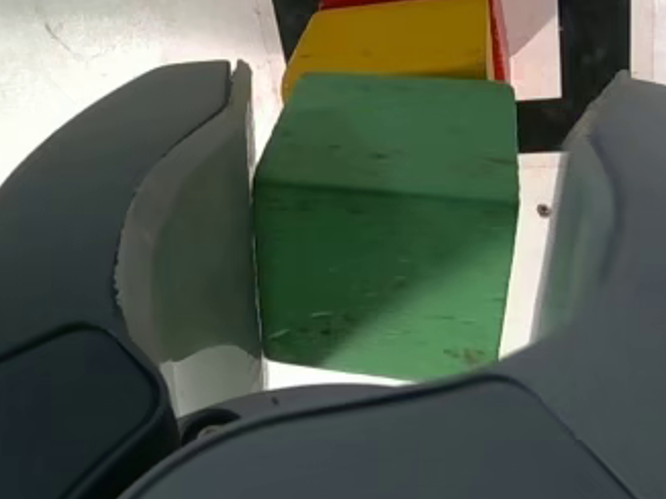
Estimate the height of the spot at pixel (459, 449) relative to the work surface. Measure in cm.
18.0
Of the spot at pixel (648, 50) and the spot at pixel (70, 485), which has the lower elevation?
spot at pixel (648, 50)
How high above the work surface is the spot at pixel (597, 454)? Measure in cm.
17.8
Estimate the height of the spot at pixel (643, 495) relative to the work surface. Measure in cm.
18.1
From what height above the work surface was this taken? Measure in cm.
22.0
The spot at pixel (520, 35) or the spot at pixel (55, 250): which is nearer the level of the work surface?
spot at pixel (520, 35)
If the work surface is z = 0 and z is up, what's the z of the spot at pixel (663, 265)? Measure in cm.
15.8
